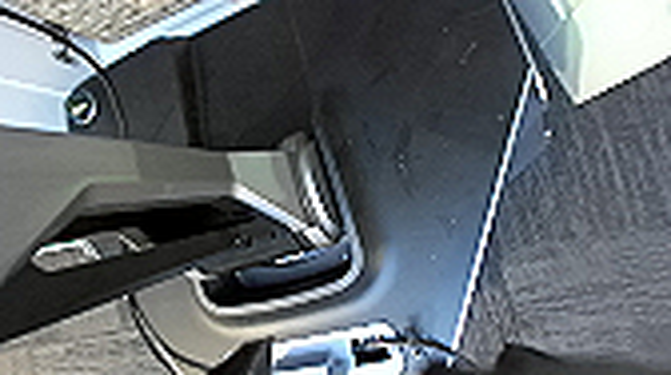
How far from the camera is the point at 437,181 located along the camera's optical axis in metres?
0.373

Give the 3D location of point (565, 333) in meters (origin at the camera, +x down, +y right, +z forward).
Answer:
(0.248, 0.417, 0.602)

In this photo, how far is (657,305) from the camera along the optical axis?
0.563 meters

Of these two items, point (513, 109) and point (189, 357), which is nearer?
point (513, 109)

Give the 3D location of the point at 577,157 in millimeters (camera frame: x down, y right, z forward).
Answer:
(-56, 429, 591)

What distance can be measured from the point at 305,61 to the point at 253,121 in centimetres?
10.7

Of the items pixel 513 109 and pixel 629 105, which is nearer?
pixel 513 109

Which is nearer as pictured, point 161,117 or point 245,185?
point 245,185

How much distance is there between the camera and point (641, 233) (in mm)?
568

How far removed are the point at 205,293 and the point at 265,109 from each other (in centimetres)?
25.1

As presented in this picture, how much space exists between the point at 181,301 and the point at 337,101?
0.328m

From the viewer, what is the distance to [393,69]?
1.310ft

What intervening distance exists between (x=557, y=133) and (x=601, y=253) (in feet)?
0.707

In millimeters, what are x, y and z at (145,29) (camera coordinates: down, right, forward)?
(-343, -383, 740)

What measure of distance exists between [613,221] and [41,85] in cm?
105.2

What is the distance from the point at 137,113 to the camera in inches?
20.39

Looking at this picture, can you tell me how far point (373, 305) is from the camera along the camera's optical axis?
0.383 metres

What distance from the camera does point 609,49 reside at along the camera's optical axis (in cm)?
40.1

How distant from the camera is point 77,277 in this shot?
0.480 ft

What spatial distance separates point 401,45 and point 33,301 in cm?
39.2

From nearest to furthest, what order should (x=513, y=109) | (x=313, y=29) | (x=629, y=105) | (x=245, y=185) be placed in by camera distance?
(x=245, y=185), (x=513, y=109), (x=313, y=29), (x=629, y=105)

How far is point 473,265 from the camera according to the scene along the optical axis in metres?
0.354

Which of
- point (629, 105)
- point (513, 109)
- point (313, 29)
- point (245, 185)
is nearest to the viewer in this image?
point (245, 185)
